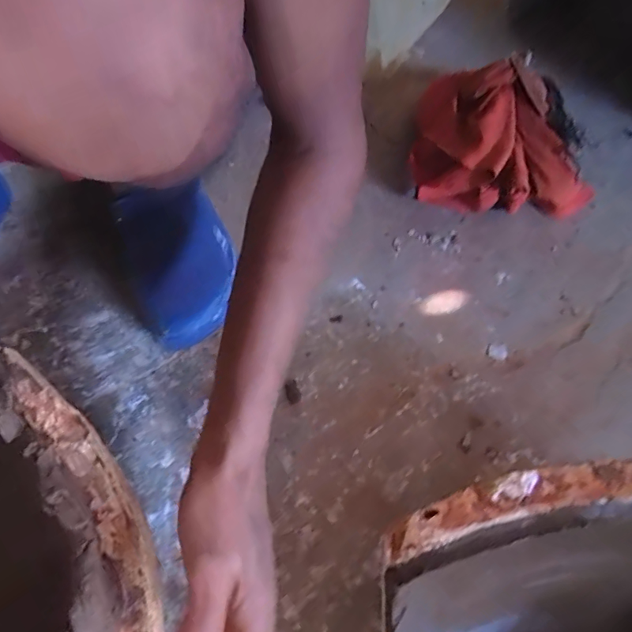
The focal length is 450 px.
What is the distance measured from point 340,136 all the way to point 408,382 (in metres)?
0.269

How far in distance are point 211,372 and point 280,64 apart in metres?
0.315

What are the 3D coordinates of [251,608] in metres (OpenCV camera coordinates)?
(-0.037, 0.167, 0.257)

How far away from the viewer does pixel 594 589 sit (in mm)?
322

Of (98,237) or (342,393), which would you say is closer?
(342,393)

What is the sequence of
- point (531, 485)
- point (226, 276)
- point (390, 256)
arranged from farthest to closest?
point (390, 256) → point (226, 276) → point (531, 485)

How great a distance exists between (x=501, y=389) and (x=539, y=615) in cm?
19.8

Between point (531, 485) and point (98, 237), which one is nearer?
point (531, 485)

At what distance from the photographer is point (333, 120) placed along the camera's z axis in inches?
11.65

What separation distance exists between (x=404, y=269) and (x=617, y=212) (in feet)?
0.964

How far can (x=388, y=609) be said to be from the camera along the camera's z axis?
0.302 m

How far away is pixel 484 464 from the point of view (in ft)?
1.407

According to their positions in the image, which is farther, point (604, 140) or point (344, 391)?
point (604, 140)

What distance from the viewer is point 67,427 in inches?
12.52

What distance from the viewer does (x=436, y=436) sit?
1.457 ft

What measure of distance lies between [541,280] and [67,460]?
0.496 m

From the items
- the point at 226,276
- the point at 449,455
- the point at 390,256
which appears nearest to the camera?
the point at 449,455

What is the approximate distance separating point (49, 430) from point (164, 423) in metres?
0.150

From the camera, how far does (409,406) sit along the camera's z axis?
18.14 inches

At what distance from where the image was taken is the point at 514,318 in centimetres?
49.9

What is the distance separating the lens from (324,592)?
0.392 m

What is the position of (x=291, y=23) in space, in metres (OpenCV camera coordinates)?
(-0.013, -0.148, 0.229)

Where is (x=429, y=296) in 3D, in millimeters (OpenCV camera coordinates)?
(129, -22, 513)
